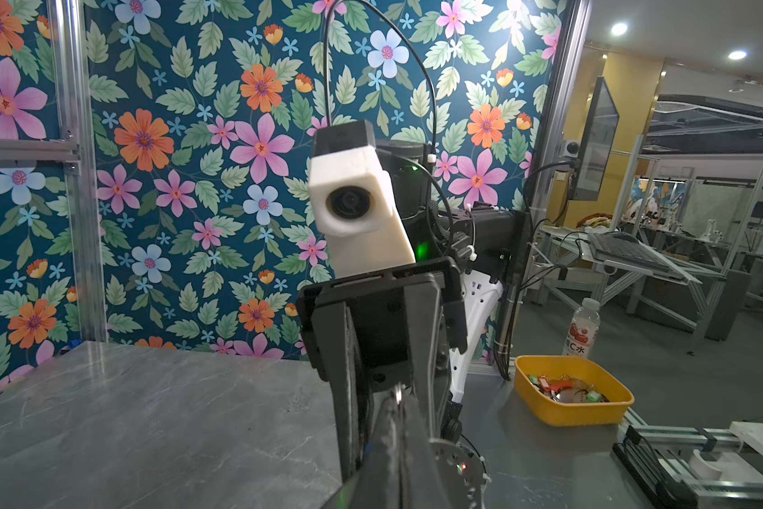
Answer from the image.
### The gripper's maximum opening is 4.4 inches. Is the yellow bin at (555, 413) too wide to go between the fingers?
A: No
B: Yes
B

### For the yellow bin at (555, 413) to end up horizontally centred in the image, which way sideways does it need to move?
A: left
B: right
A

### what sideways direction should the bottle move in to be centred in the image horizontally?
A: left
B: right
A

### Which direction on screen, down or up, brings the yellow bin at (555, 413) to the bottle?
A: up
B: down
A

